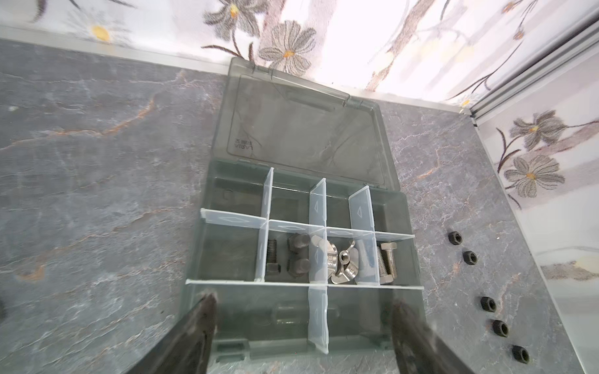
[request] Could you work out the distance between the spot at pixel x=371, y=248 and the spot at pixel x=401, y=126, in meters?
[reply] Somewhere around 0.307 meters.
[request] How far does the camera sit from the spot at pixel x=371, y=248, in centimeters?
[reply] It's roughly 29.3 centimeters from the lens.
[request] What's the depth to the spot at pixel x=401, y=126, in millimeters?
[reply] I'd say 482 millimeters.
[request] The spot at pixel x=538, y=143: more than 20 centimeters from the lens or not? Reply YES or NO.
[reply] YES
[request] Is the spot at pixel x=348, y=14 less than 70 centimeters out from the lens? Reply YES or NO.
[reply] YES
